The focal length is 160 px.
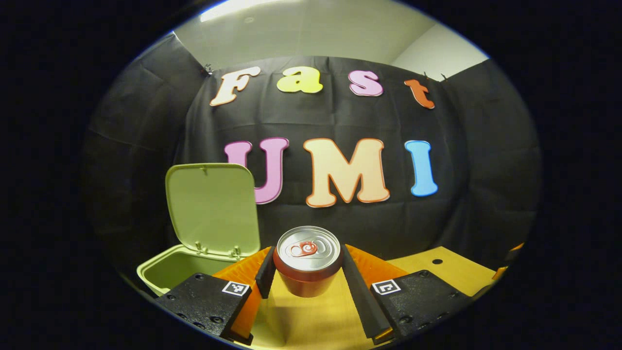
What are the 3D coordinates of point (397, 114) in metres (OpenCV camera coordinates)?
(0.404, -0.333, 0.586)

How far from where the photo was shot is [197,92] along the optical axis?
604 mm

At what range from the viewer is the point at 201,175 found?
0.22 metres

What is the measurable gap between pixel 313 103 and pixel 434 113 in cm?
66.4

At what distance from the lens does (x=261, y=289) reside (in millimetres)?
75

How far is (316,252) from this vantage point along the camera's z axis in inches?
4.36

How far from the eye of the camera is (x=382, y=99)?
0.60 m

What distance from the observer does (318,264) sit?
10.2cm

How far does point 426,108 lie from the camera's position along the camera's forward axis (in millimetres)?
572

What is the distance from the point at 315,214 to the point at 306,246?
1.571 ft

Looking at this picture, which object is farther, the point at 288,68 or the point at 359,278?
the point at 288,68

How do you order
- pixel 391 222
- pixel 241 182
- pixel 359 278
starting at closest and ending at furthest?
pixel 359 278 < pixel 241 182 < pixel 391 222

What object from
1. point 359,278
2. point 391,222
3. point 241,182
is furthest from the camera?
point 391,222

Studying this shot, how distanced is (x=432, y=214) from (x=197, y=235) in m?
0.82

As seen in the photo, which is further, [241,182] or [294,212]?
[294,212]

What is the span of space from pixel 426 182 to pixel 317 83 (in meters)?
0.72

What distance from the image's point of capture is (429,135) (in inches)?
22.21

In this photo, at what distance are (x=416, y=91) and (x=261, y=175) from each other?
0.96 m

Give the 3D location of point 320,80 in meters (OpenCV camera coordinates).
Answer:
(0.049, -0.537, 0.620)

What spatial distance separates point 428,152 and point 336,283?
0.72 m

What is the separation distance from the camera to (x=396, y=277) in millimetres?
64

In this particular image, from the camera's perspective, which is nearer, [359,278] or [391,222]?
[359,278]

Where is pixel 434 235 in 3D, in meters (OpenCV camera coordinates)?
(0.582, 0.308, 0.507)
